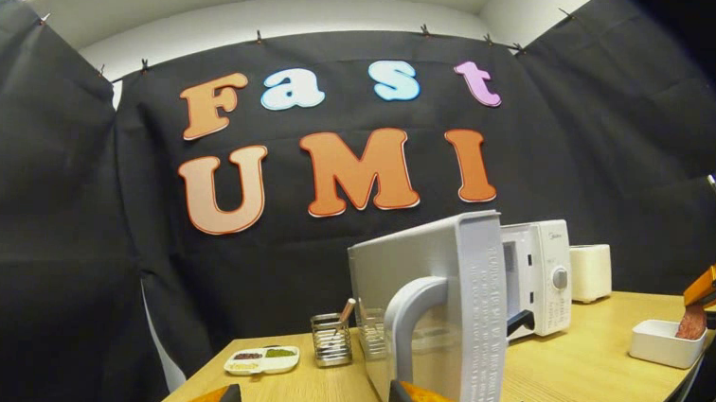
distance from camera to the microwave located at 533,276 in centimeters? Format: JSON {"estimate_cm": 48.2}
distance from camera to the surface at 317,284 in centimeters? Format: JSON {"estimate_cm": 88.4}
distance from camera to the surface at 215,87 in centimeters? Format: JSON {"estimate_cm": 100.3}
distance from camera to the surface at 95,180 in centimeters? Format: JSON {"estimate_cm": 70.6}
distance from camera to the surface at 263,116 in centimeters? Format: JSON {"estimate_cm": 97.1}
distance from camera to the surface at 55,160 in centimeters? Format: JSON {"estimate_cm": 51.5}
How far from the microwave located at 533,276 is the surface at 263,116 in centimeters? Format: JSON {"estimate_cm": 93.5}
